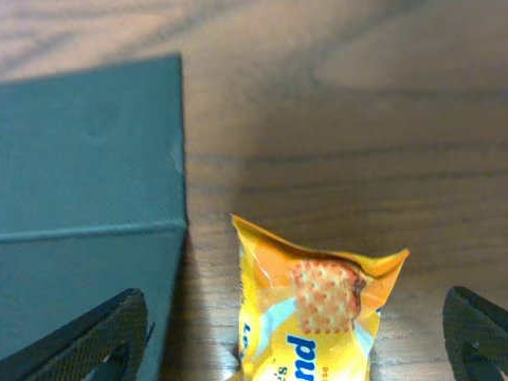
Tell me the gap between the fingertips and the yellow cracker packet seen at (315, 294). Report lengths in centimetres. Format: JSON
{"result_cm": 1.6}
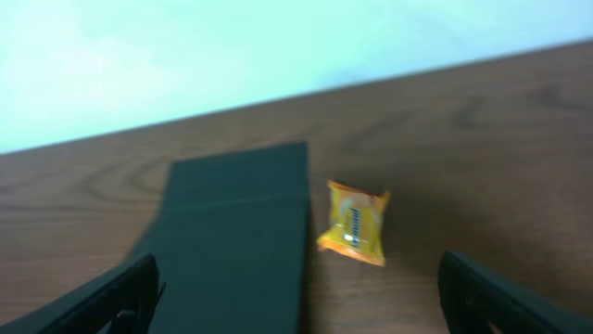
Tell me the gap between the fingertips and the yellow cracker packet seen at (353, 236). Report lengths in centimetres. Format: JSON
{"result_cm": 20.2}
